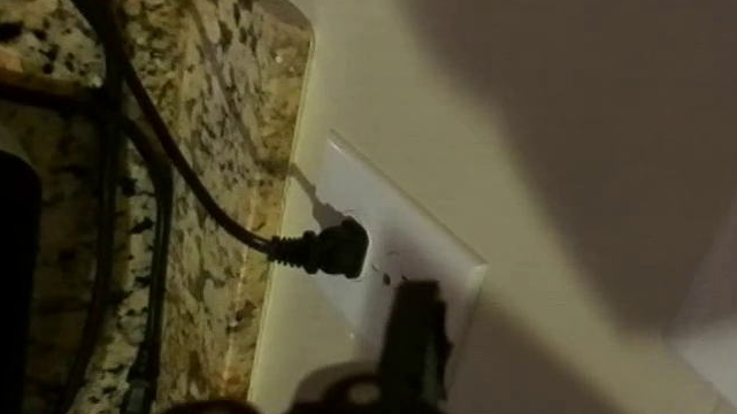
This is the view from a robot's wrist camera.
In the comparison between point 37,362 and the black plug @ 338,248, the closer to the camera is the black plug @ 338,248.
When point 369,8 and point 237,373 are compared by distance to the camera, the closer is point 369,8.
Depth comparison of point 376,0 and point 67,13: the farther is point 67,13.
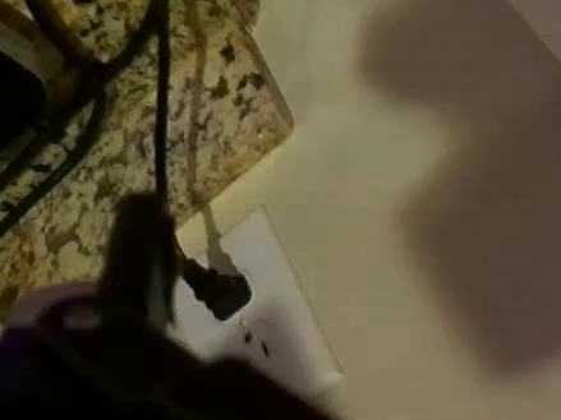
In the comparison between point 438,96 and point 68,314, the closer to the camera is point 68,314.
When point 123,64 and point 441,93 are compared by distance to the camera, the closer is point 441,93.
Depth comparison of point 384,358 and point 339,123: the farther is point 339,123.
